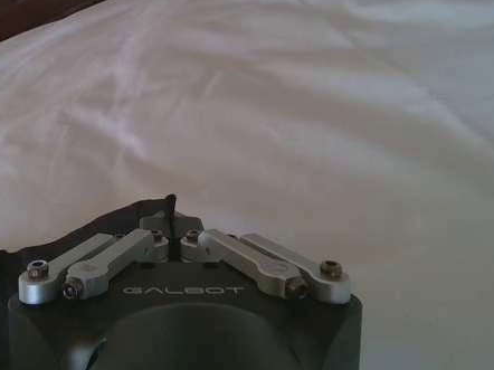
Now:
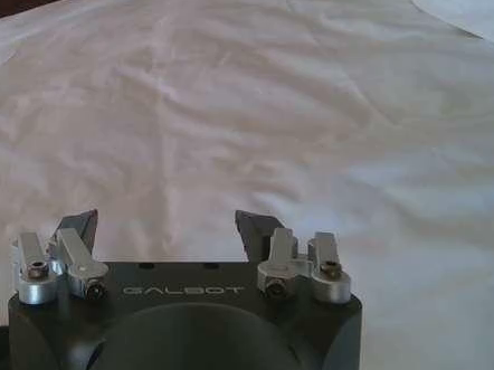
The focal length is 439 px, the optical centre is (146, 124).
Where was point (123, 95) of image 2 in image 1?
[68, 154]
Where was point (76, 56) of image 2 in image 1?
[25, 98]
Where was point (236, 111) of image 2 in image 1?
[236, 173]
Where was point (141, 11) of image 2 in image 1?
[109, 31]
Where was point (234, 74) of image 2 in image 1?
[228, 106]
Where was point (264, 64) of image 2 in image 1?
[273, 85]
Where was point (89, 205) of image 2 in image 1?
out of view
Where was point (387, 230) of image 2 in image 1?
out of view
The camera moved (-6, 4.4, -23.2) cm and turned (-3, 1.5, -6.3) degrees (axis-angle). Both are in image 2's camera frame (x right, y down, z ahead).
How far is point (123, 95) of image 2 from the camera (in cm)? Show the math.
Match in image 1: (68, 154)
Lens distortion: small
With the camera's turn undone = (68, 154) rotated by (3, -1.5, 6.3) degrees = (55, 122)
Parallax in x = 55 - 123 = -68 px
Pixels from centre = 55 - 146 = -91 px
Depth = (focal length × move right - pixels from centre × move ahead) / parallax = (439 × (-6) - (-91) × (-23.2)) / (-68) = (-2634 - 2111.2) / (-68) = -4745.2 / (-68) = 69.8 cm
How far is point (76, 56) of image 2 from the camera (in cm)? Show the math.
Match in image 1: (25, 98)
Lens distortion: small
With the camera's turn undone = (25, 98) rotated by (3, -1.5, 6.3) degrees = (17, 61)
Parallax in x = 17 - 76 = -59 px
Pixels from centre = 17 - 146 = -129 px
Depth = (focal length × move right - pixels from centre × move ahead) / parallax = (439 × (-6) - (-129) × (-23.2)) / (-59) = (-2634 - 2992.8) / (-59) = -5626.8 / (-59) = 95.4 cm
